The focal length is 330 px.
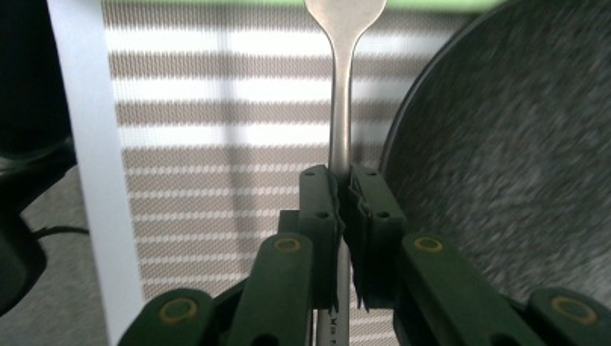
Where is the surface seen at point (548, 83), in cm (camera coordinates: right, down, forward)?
(12.8, -4.7, 17.0)

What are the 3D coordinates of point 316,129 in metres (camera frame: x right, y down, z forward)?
(0.006, -0.023, 0.174)

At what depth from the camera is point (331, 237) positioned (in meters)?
0.077

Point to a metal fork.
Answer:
[342, 88]

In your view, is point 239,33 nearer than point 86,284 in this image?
Yes

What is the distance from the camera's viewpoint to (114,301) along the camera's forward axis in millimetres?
188

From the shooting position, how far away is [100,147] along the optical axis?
16.4cm

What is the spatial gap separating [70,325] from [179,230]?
109.8cm

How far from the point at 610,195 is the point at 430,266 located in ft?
0.676

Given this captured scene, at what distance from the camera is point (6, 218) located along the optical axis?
0.170m

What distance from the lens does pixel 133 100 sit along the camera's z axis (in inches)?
6.30

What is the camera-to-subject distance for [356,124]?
17.7cm

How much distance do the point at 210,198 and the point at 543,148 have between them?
18.8 centimetres

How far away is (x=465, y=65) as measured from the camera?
15.5 cm

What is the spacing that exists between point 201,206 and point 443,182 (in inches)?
5.20

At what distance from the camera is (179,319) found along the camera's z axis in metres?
0.054

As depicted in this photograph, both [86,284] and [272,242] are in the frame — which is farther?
[86,284]

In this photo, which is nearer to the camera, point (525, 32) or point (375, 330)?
point (525, 32)
